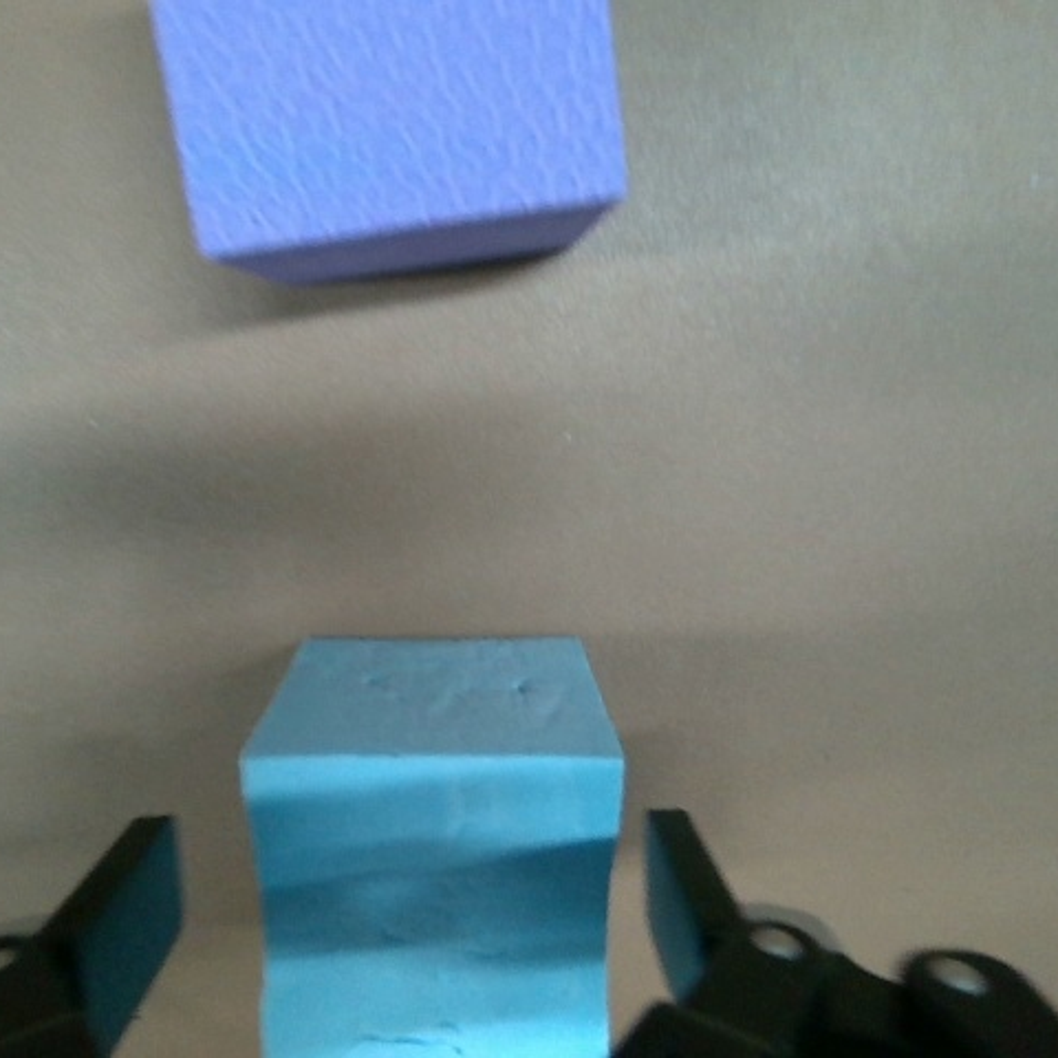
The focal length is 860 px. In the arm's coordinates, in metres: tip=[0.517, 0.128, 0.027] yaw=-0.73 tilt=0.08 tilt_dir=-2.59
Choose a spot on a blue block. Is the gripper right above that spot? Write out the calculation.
Blue block: pixel (428, 849)
Going straight down, the gripper lands at: (414, 843)
Gap right in the picture ≈ 0.005 m
Gap up in the picture ≈ 0.015 m
Picture right, in the arm's axes = (cos(yaw), sin(yaw)) = (cos(-0.73), sin(-0.73)) = (0.745, -0.667)
Picture up, in the arm's axes = (-sin(yaw), cos(yaw)) = (0.667, 0.745)
Move = gap right * picture right + gap up * picture up = 0.005 * (0.745, -0.667) + 0.015 * (0.667, 0.745) = (0.014, 0.008) m
Goal = tip + move = (0.517, 0.128) + (0.014, 0.008) = (0.531, 0.136) m
Distance to move = sqrt(0.014^2 + 0.008^2) = 0.016 m
Lined up (within 0.02 m)? 0.016 < 0.02, so yes
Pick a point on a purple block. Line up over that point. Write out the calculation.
Purple block: pixel (384, 135)
Going straight down, the gripper lands at: (414, 843)
Gap right in the picture ≈ 0.001 m
Gap up in the picture ≈ 0.120 m
Picture right, in the arm's axes = (cos(yaw), sin(yaw)) = (cos(-0.73), sin(-0.73)) = (0.745, -0.667)
Picture up, in the arm's axes = (-sin(yaw), cos(yaw)) = (0.667, 0.745)
Move = gap right * picture right + gap up * picture up = 0.001 * (0.745, -0.667) + 0.120 * (0.667, 0.745) = (0.081, 0.089) m
Goal = tip + move = (0.517, 0.128) + (0.081, 0.089) = (0.598, 0.217) m
Distance to move = sqrt(0.081^2 + 0.089^2) = 0.120 m
Lined up before moving (within 0.02 m)? 0.120 >= 0.02, so no
